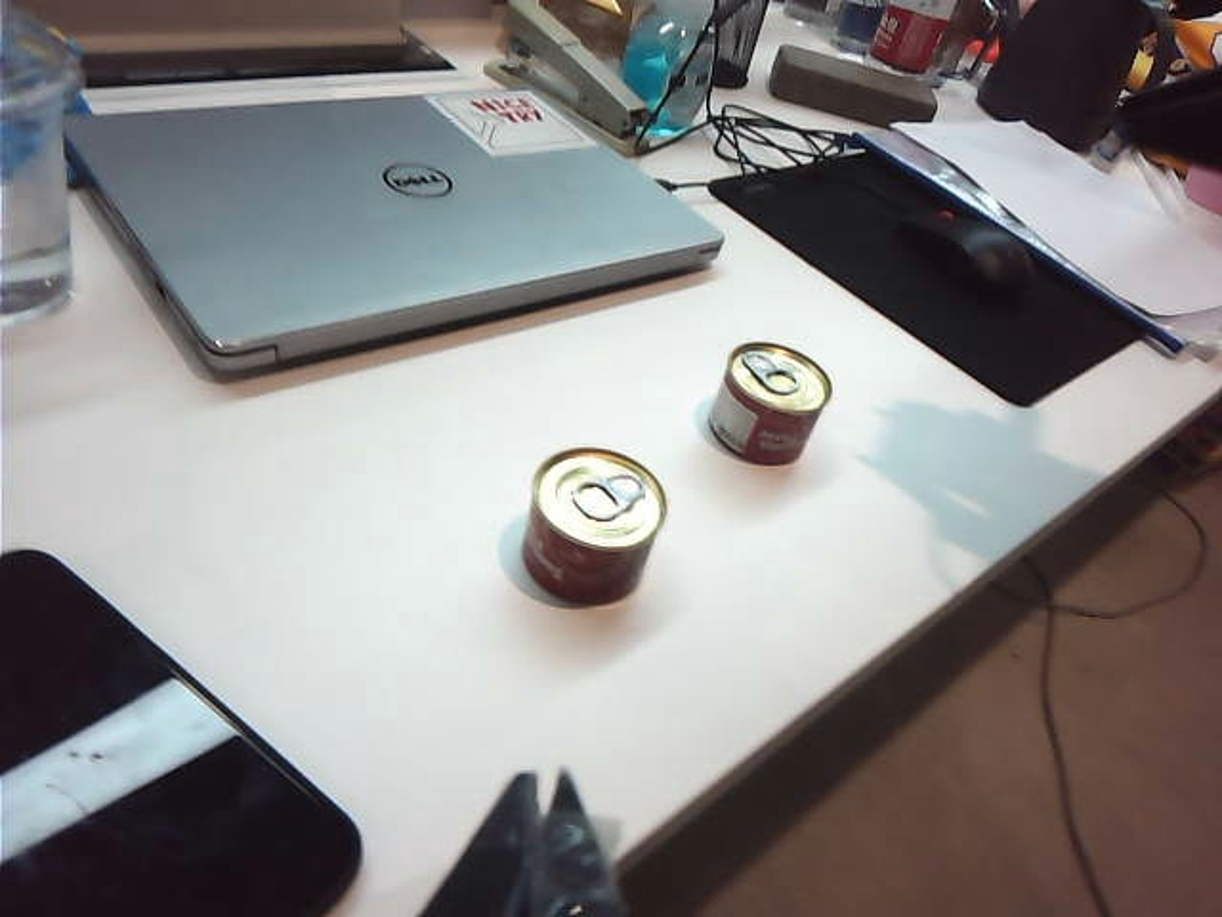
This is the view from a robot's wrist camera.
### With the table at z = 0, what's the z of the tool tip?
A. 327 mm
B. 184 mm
B.

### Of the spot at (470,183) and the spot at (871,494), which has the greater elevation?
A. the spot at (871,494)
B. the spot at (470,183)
B.

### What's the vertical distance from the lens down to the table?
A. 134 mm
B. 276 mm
B.

